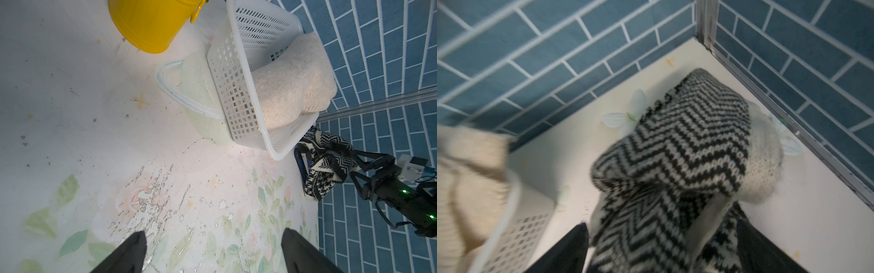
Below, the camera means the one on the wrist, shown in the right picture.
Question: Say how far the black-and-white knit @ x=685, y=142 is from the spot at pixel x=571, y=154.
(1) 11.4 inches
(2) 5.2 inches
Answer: 1

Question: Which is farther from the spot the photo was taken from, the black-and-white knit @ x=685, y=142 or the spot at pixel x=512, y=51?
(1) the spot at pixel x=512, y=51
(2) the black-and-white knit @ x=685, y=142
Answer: 1

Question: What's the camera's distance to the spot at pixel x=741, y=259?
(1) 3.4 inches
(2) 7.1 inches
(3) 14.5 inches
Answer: 1

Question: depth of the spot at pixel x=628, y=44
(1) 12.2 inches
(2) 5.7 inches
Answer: 1

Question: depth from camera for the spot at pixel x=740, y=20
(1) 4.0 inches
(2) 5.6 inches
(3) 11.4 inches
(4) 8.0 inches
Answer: 3

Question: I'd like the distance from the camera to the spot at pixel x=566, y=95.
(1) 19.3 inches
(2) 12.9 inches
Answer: 2

